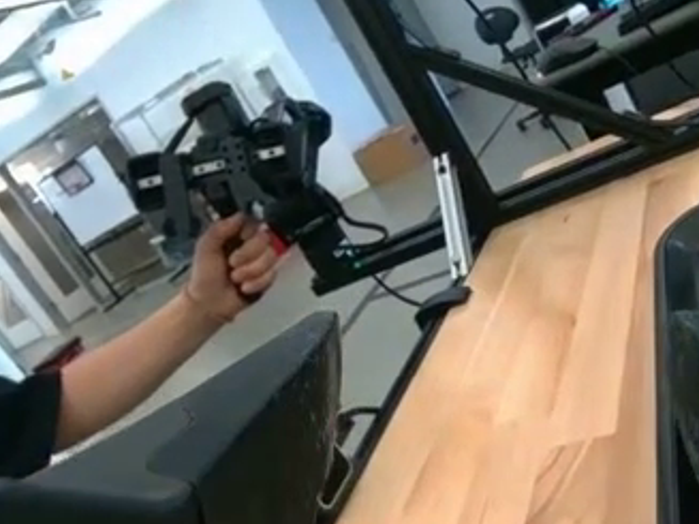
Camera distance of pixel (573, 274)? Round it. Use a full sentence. The depth of pixel (573, 274) is 58 centimetres.
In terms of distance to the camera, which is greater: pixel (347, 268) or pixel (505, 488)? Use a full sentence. For pixel (347, 268) versus pixel (505, 488), the deeper object is pixel (347, 268).
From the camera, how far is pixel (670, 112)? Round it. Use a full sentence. From the lens, pixel (670, 112) is about 77 centimetres away.
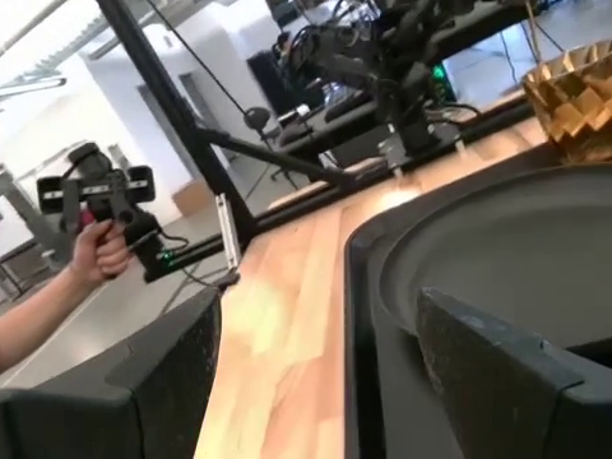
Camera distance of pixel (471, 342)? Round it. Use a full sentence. The depth of pixel (471, 342) is 8 centimetres.
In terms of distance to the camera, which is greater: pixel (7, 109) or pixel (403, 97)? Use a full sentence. For pixel (7, 109) versus pixel (403, 97), the deeper object is pixel (7, 109).
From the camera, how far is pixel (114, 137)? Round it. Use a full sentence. From the lens, pixel (114, 137) is about 517 centimetres away.
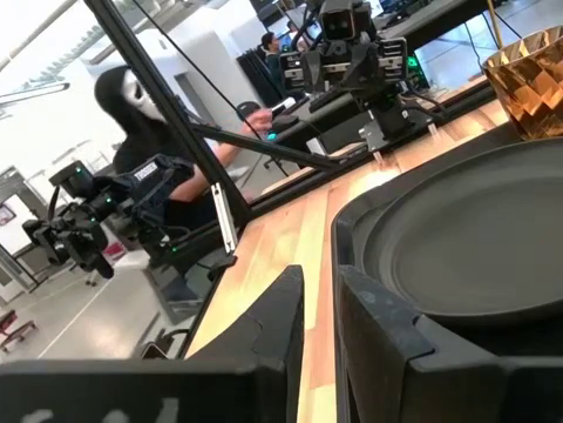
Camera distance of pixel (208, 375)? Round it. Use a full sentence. The depth of pixel (208, 375) is 3 centimetres.
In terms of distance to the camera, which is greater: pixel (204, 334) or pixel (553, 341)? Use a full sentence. For pixel (204, 334) versus pixel (553, 341), the deeper object is pixel (204, 334).
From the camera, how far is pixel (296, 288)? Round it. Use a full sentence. From the lens, pixel (296, 288) is about 9 centimetres away.
